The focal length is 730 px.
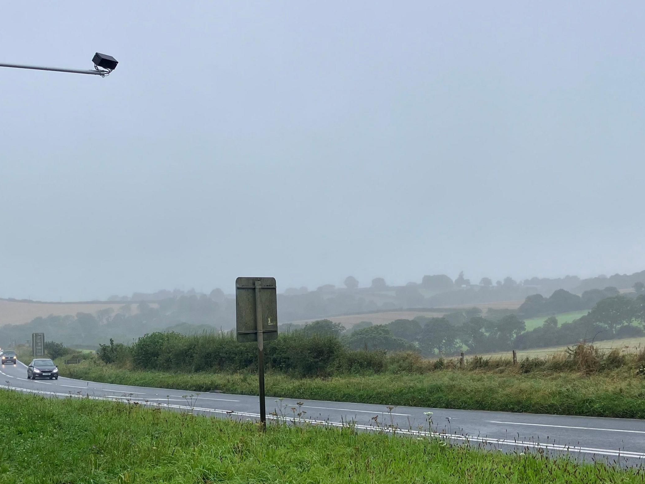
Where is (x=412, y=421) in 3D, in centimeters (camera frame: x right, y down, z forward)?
(209, 424, 1777)

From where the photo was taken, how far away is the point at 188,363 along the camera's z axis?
144 ft

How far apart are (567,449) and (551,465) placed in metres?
1.18

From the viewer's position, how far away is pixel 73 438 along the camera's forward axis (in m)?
11.6

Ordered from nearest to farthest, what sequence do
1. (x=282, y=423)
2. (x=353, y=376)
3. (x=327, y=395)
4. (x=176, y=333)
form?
(x=282, y=423) < (x=327, y=395) < (x=353, y=376) < (x=176, y=333)

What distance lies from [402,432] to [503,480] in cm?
517

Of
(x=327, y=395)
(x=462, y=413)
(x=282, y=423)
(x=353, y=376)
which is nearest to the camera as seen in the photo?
(x=282, y=423)

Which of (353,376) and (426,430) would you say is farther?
(353,376)

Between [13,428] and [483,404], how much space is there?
13601 millimetres

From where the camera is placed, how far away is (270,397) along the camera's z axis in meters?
28.0

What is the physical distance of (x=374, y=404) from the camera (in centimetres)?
2399

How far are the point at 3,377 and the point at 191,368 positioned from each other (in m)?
16.5

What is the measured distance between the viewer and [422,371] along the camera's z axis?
105ft

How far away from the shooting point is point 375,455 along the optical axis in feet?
30.4

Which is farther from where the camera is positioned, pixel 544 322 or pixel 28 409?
pixel 544 322

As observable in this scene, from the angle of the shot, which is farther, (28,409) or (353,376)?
(353,376)

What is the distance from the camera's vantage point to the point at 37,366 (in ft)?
158

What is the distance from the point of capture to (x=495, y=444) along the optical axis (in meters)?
12.9

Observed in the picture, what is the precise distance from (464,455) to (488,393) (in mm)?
13599

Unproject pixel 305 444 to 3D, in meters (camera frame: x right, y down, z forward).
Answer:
(-0.25, 2.79, 10.21)

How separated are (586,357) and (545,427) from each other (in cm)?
1095

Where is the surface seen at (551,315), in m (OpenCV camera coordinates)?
(17.72, 5.69, 58.84)

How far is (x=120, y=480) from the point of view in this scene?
8.56 m
